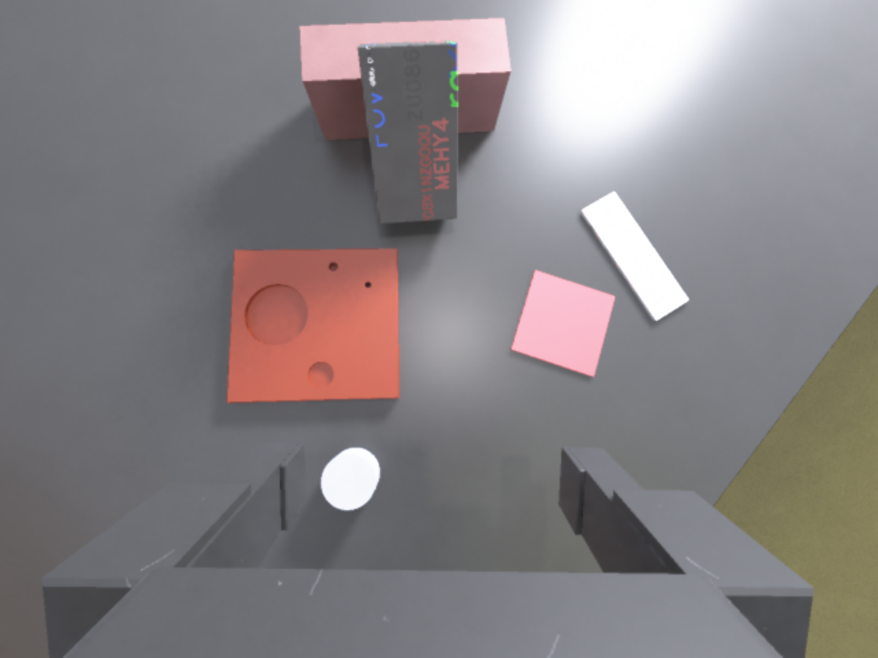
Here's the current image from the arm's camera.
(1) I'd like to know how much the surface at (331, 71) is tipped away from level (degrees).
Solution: 1 deg.
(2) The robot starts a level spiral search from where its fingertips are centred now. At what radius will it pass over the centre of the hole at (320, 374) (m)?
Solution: 0.076 m.
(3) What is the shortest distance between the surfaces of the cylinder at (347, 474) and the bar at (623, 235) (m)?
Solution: 0.196 m.
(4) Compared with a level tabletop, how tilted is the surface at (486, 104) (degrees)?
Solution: 90 deg.
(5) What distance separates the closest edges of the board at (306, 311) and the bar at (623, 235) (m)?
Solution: 0.126 m.
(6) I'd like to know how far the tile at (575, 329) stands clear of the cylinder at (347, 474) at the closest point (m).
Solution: 0.107 m.
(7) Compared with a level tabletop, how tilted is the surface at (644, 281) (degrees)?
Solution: 0 deg.
